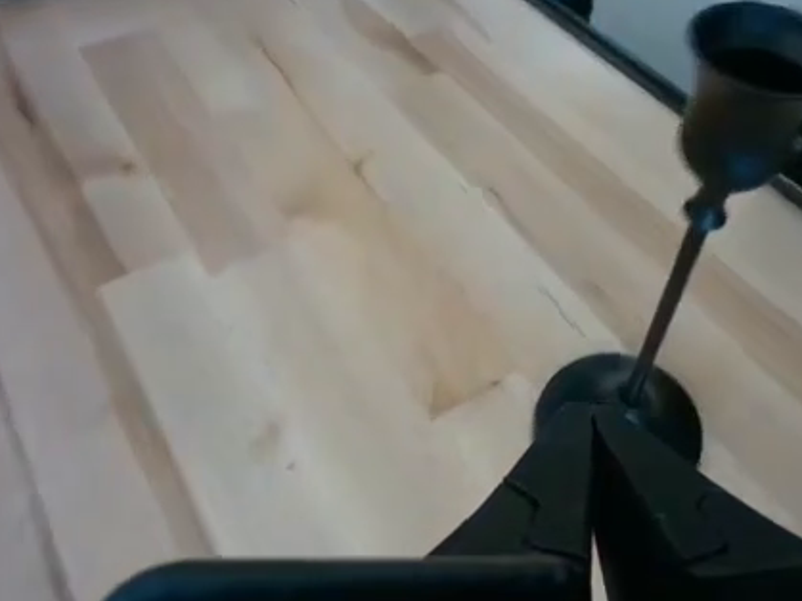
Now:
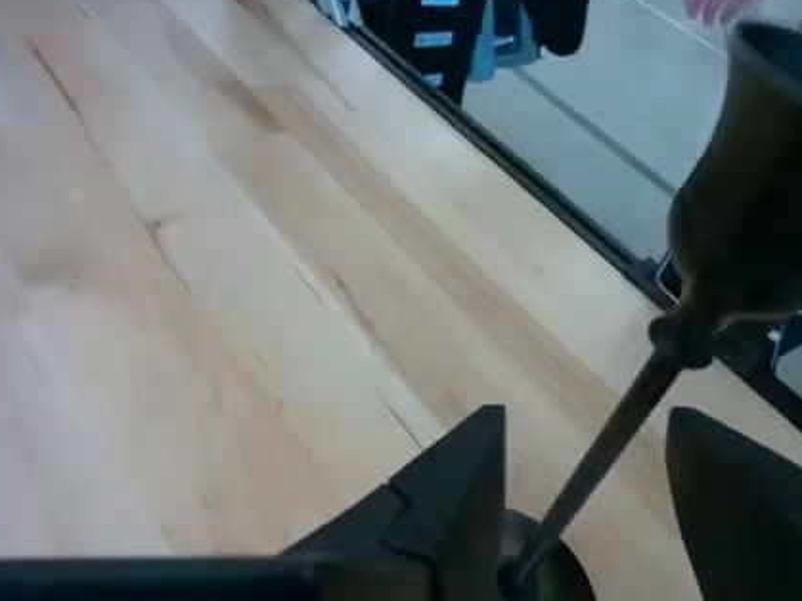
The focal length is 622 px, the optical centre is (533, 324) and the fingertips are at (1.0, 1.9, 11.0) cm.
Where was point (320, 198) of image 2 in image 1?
[471, 123]
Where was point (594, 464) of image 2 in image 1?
[666, 303]
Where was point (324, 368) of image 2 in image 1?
[490, 260]
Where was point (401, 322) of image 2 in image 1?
[543, 220]
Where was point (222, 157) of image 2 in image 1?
[395, 101]
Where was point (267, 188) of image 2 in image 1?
[430, 121]
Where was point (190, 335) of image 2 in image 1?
[395, 243]
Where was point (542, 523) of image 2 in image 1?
[641, 353]
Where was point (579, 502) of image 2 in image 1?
[662, 330]
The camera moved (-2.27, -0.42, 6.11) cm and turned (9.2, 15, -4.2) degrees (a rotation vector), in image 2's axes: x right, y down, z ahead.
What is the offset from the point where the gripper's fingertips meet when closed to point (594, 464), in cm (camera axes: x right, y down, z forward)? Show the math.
In image 1: (666, 303)
Lens distortion: small
With the camera's turn undone = (666, 303) rotated by (-9.2, -15, 4.2) degrees = (499, 407)
Disparity in x = 499 − 594 = -95 px
Pixels from centre = 499 − 533 = -34 px
Depth = (focal length × move right − pixels from centre × move ahead) / disparity = (622 × (-2.27) − (-34) × 6.11) / (-95) = (-1411.94 − (-207.74)) / (-95) = -1204.2 / (-95) = 12.7 cm
Right of the camera = (x − centre x) × depth / focal length = (594 − 533) × 12.7 / 622 = 1.2 cm
Down from the camera = (y − centre y) × depth / focal length = (464 − 324) × 12.7 / 622 = 2.9 cm
From the fingertips = (right, down, depth) − fingertips = (1.2, 2.9, 12.7) − (1.0, 1.9, 11.0) = (0.2, 1.0, 1.7) cm
Between the fingers? maybe
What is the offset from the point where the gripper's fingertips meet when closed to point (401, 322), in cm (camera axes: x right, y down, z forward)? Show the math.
In image 1: (543, 220)
Lens distortion: small
With the camera's turn undone = (543, 220) rotated by (-9.2, -15, 4.2) degrees = (382, 315)
Disparity in x = 382 − 401 = -19 px
Pixels from centre = 382 − 533 = -151 px
Depth = (focal length × move right − pixels from centre × move ahead) / disparity = (622 × (-2.27) − (-151) × 6.11) / (-19) = (-1411.94 − (-922.61)) / (-19) = -489.33 / (-19) = 25.8 cm
Right of the camera = (x − centre x) × depth / focal length = (401 − 533) × 25.8 / 622 = -5.5 cm
Down from the camera = (y − centre y) × depth / focal length = (322 − 324) × 25.8 / 622 = -0.1 cm
From the fingertips = (right, down, depth) − fingertips = (-5.5, -0.1, 25.8) − (1.0, 1.9, 11.0) = (-6.5, -2.0, 14.8) cm
Between the fingers? no
